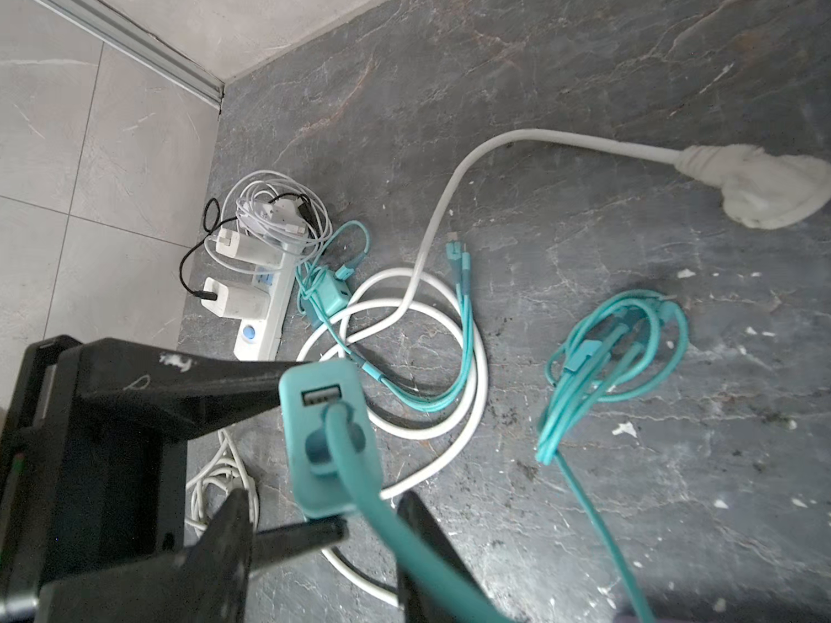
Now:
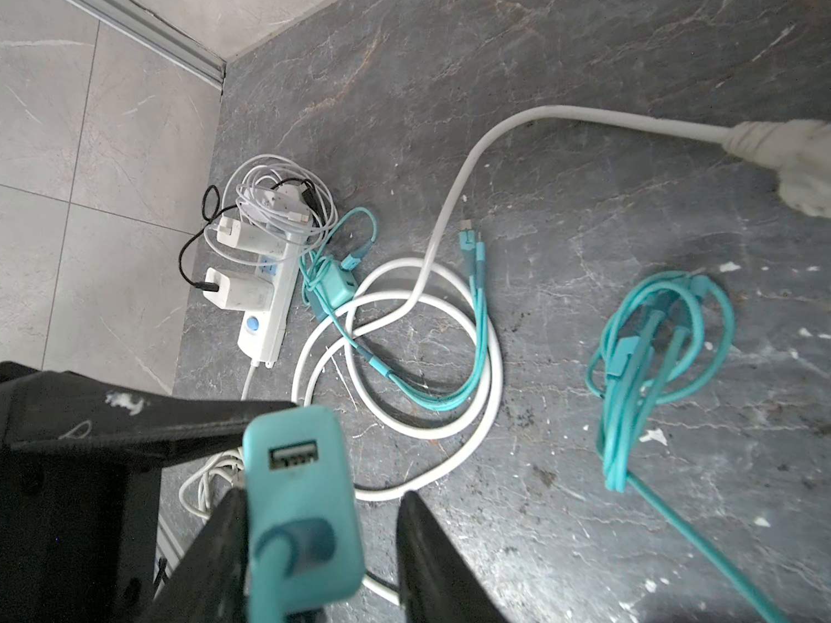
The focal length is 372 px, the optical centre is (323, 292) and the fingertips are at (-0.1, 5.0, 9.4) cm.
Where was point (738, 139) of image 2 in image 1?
[687, 161]
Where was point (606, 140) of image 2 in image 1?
[577, 160]
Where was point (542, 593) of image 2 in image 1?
[527, 583]
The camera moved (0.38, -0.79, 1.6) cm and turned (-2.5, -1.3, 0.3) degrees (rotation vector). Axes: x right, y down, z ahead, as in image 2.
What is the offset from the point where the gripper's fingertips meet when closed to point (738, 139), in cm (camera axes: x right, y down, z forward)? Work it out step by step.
In image 1: (687, 161)
Lens distortion: small
With the camera's turn undone = (687, 161) rotated by (2.5, 1.3, -0.3) degrees = (710, 137)
Disparity in x = 710 - 738 = -28 px
Pixels from centre = 710 - 323 = 387 px
Depth = (focal length × move right - pixels from centre × move ahead) / disparity = (372 × 0.38 - 387 × 1.6) / (-28) = (141.36 - 619.2) / (-28) = -477.84 / (-28) = 17.1 cm
Right of the camera ≈ 19.1 cm
Down from the camera ≈ -6.6 cm
From the fingertips = (right, down, depth) - fingertips = (19.1, -6.6, 17.1) - (-0.1, 5.0, 9.4) = (19.2, -11.6, 7.7) cm
Between the fingers? no
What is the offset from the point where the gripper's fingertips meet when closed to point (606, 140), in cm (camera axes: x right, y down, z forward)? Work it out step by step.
In image 1: (577, 160)
Lens distortion: small
With the camera's turn undone = (577, 160) rotated by (2.5, 1.3, -0.3) degrees = (593, 138)
Disparity in x = 593 - 606 = -13 px
Pixels from centre = 593 - 323 = 270 px
Depth = (focal length × move right - pixels from centre × move ahead) / disparity = (372 × 0.38 - 270 × 1.6) / (-13) = (141.36 - 432) / (-13) = -290.64 / (-13) = 22.4 cm
Right of the camera ≈ 17.2 cm
Down from the camera ≈ -8.6 cm
From the fingertips = (right, down, depth) - fingertips = (17.2, -8.6, 22.4) - (-0.1, 5.0, 9.4) = (17.3, -13.6, 13.0) cm
Between the fingers? no
